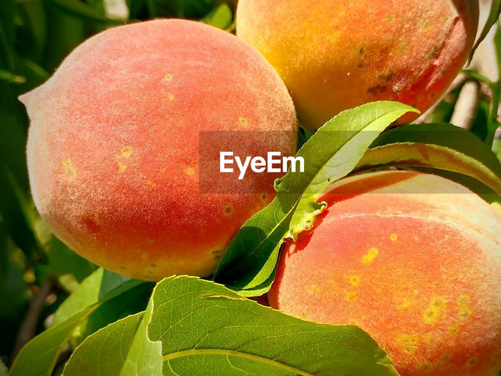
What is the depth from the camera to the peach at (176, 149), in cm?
14.7
